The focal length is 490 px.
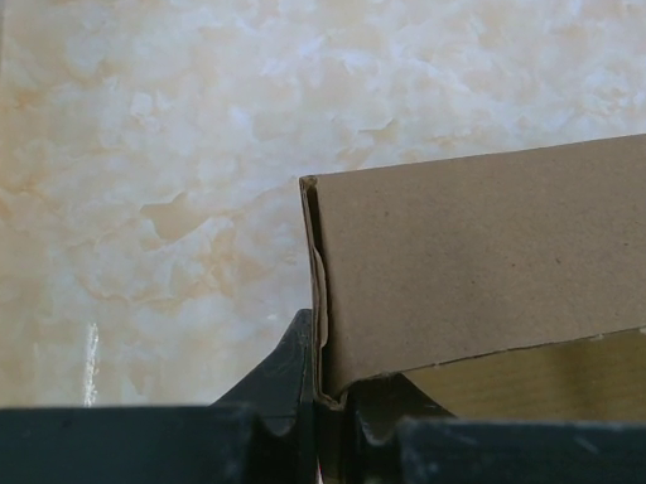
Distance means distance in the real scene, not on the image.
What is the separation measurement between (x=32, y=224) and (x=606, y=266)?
1.051 ft

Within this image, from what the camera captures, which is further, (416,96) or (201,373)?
(416,96)

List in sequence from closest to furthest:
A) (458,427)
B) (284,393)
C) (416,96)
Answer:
(458,427) < (284,393) < (416,96)

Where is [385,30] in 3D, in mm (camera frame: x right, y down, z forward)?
(44, -148, 348)

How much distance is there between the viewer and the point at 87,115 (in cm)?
32.2

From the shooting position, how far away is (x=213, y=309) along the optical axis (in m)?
0.306

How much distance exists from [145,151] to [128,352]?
0.418 ft

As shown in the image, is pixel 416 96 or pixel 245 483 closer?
pixel 245 483

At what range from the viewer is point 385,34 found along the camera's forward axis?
348 millimetres

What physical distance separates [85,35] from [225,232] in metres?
0.164

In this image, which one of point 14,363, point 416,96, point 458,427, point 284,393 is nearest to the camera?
point 458,427

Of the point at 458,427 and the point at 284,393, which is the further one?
the point at 284,393

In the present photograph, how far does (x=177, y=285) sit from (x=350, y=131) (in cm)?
15.1

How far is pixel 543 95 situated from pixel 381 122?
0.119m

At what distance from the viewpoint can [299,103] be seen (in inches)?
13.15

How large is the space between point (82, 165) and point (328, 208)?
0.268m

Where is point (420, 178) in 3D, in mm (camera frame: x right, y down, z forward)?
(21, -13, 104)

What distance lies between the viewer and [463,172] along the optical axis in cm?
10.4

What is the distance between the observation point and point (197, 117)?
327mm

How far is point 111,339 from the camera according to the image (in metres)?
0.299

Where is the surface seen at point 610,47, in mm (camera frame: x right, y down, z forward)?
(210, -142, 359)

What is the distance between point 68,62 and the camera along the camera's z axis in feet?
1.075

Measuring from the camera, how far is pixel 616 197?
9.8 cm
